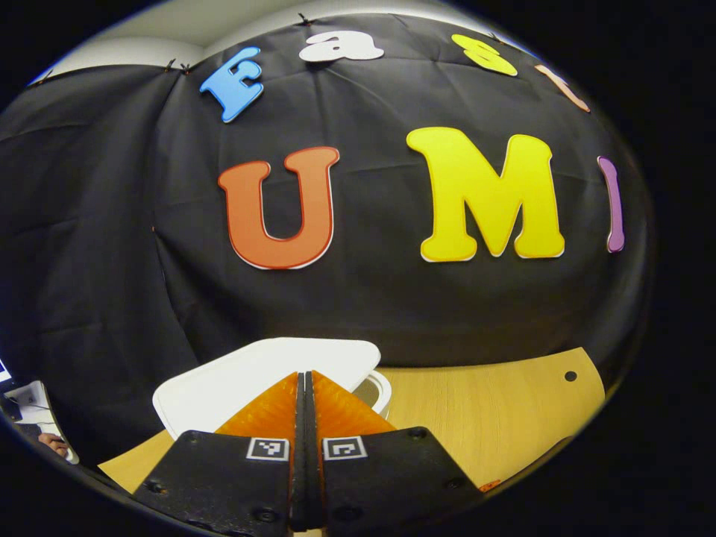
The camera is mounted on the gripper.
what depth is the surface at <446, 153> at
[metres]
0.389 m
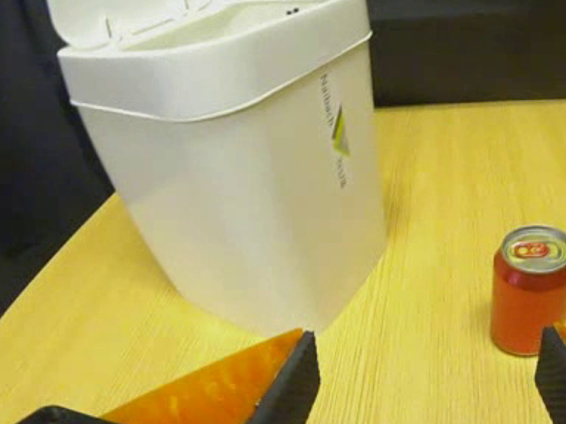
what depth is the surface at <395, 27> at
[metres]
0.601 m
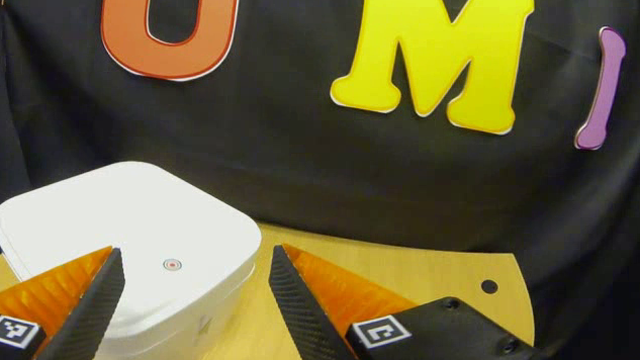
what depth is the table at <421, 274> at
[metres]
0.646 m
